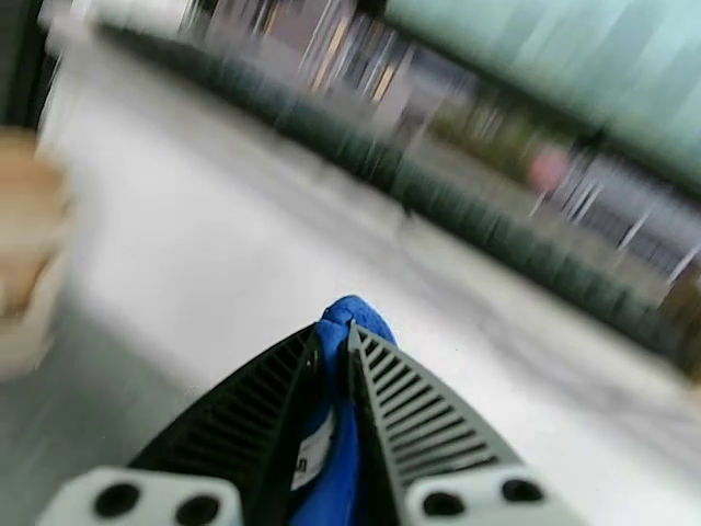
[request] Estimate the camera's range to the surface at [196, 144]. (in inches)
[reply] I'd say 15 inches.
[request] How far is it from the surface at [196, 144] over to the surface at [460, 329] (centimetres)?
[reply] Around 24 centimetres.
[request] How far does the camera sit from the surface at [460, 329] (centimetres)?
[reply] It's about 35 centimetres away.
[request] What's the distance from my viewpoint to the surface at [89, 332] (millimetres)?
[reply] The camera is 445 millimetres from the surface at [89, 332].
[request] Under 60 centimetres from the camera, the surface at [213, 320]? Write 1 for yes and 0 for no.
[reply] 1
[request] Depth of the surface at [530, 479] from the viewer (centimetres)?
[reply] Close to 8 centimetres.
